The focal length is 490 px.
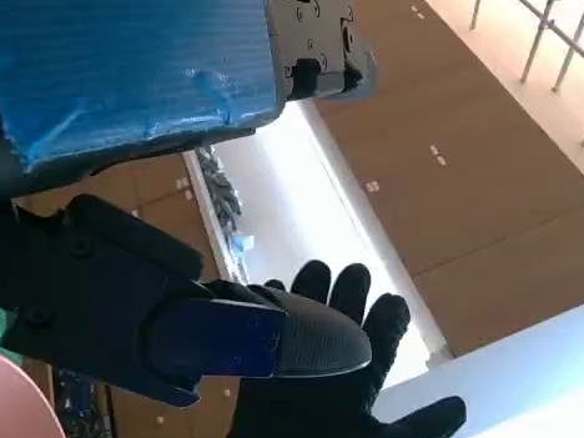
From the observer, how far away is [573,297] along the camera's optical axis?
1579mm

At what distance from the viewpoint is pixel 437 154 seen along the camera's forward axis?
2021 mm

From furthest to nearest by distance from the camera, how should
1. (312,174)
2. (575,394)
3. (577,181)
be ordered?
(312,174), (577,181), (575,394)

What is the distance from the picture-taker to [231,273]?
2188 millimetres

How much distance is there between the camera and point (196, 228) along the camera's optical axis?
2222 millimetres

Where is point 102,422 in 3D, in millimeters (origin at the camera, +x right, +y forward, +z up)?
(-646, 1654, -696)

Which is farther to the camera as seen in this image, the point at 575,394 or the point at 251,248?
the point at 251,248

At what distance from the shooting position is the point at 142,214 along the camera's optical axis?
2.296 meters

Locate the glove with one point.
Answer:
(321, 429)

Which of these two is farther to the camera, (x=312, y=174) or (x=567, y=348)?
(x=312, y=174)

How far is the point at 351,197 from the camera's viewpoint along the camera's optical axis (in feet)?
6.848

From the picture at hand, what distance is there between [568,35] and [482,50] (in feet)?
1.369

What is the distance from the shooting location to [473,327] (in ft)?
5.310

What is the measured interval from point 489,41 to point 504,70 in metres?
0.238

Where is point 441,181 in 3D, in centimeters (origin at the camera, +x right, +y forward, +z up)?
(59.1, 194.6, 14.8)

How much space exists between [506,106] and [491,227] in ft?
1.993

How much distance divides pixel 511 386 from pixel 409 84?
1.632 meters

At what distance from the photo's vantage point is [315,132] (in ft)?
7.812
